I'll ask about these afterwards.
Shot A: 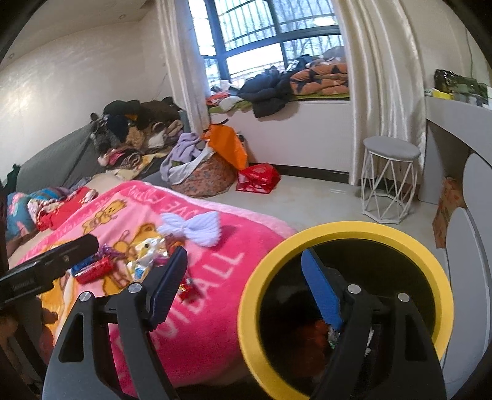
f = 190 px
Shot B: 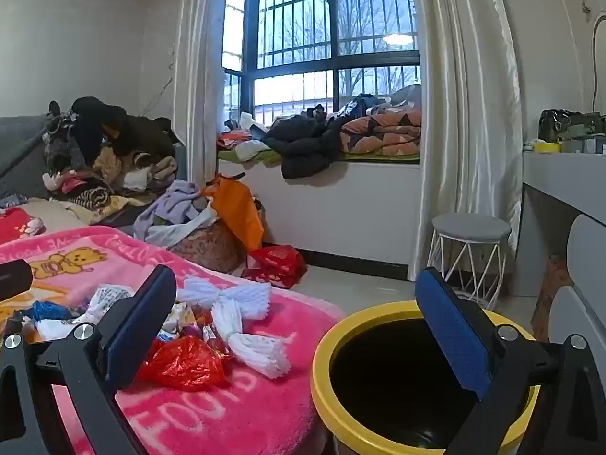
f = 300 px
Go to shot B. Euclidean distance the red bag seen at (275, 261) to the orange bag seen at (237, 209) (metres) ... 0.4
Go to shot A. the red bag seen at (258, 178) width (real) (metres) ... 0.4
